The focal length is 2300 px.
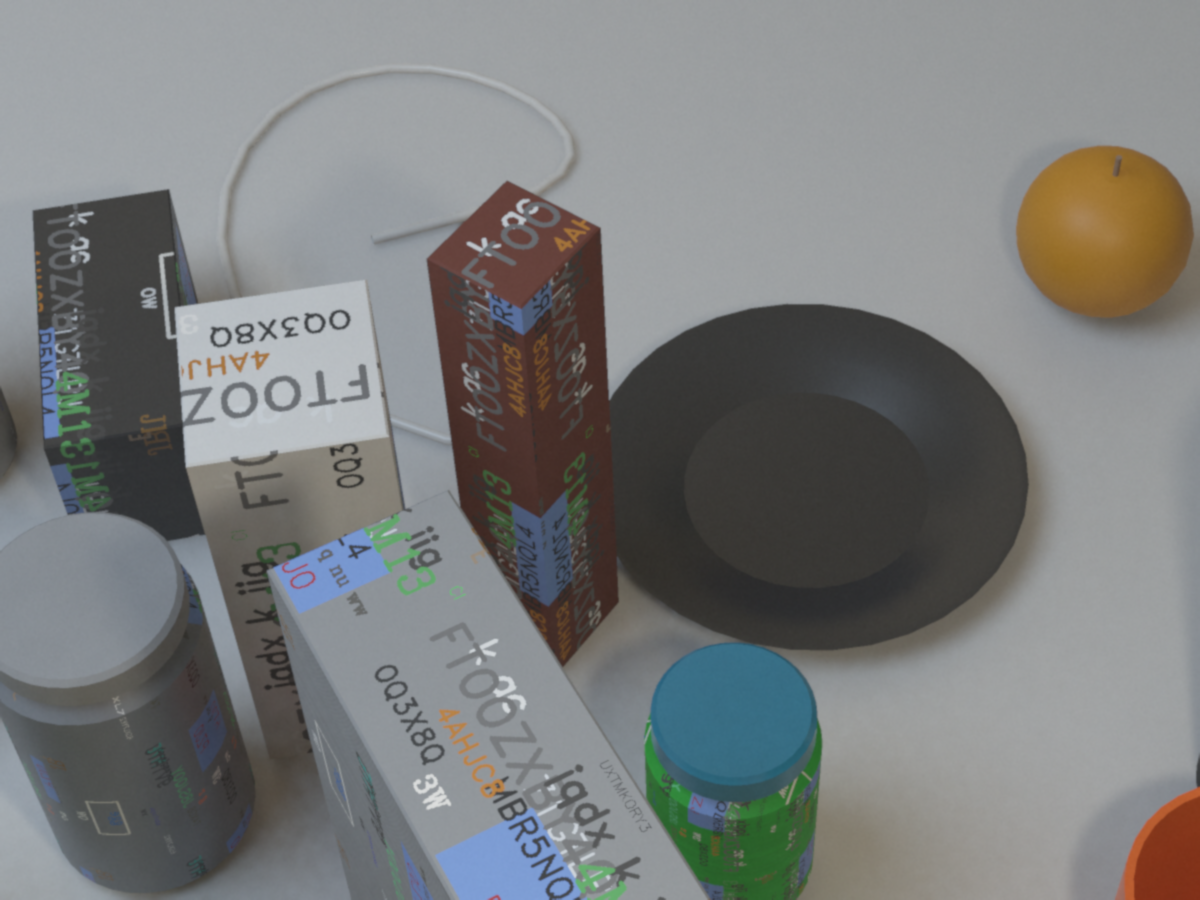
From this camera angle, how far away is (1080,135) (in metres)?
1.079

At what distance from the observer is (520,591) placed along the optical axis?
0.870 metres

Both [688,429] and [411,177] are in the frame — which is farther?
[411,177]

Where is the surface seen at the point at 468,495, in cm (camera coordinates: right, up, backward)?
(-4.8, -1.7, -84.3)

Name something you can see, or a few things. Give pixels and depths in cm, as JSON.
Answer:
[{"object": "plate", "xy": [813, 477], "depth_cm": 95.5}]

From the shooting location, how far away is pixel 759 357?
3.240 feet

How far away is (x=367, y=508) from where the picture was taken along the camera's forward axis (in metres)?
0.772

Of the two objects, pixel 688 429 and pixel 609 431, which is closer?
pixel 609 431

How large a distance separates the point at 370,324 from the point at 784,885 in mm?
247

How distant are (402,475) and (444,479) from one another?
0.018m

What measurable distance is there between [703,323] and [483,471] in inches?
7.86

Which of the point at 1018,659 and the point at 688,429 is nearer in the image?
the point at 1018,659

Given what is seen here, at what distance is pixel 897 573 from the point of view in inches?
36.24

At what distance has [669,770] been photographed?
766mm

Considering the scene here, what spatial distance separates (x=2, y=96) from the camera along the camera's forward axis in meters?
1.121

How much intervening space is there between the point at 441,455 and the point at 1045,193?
28.0cm

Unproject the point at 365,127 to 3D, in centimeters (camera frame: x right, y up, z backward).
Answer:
(-11.2, 15.4, -109.9)

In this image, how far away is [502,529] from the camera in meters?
0.844
